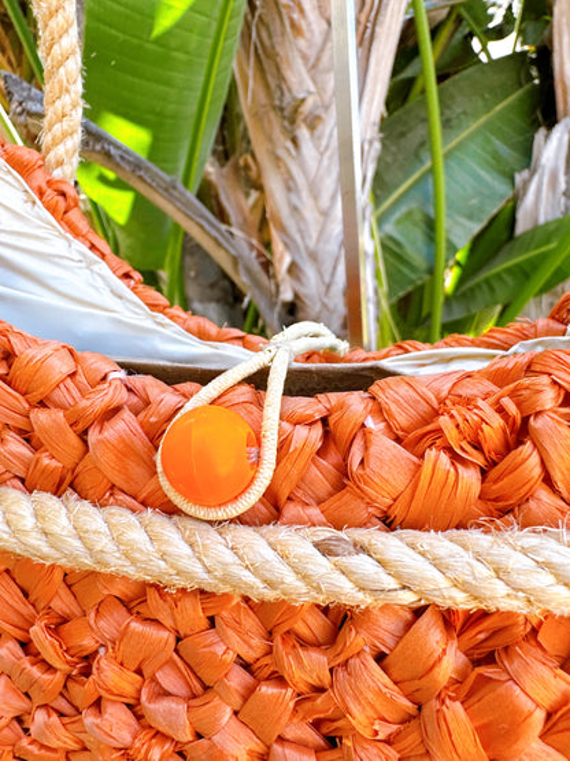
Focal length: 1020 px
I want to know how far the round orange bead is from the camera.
11 in.

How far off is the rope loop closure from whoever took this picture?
Somewhere near 11 in.

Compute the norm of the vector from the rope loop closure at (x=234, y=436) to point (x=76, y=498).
That's roughly 2 in.

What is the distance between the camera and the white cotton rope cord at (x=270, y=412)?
About 11 in.

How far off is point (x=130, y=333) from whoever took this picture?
Looks like 14 in.

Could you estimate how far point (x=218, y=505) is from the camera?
11 in from the camera.

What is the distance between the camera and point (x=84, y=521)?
Close to 11 in.

